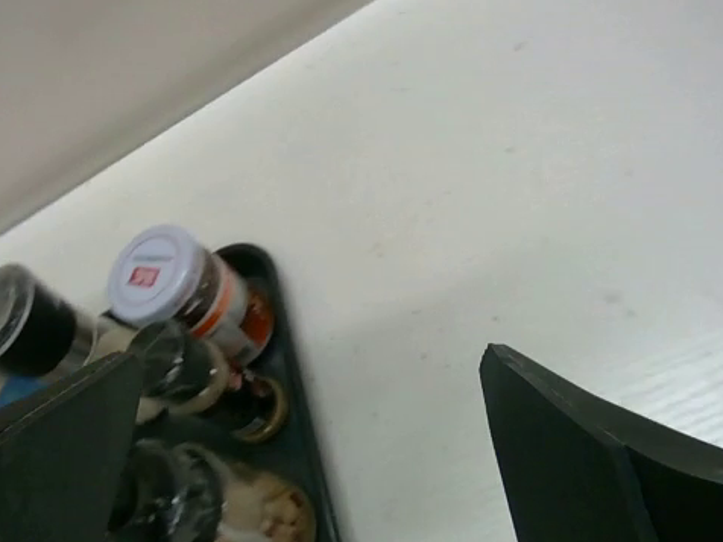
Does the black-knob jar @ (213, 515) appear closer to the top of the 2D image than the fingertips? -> No.
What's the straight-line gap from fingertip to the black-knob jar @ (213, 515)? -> Approximately 5.3 in.
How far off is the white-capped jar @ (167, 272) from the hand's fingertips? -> Approximately 8.0 in.
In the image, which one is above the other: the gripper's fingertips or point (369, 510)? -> The gripper's fingertips.
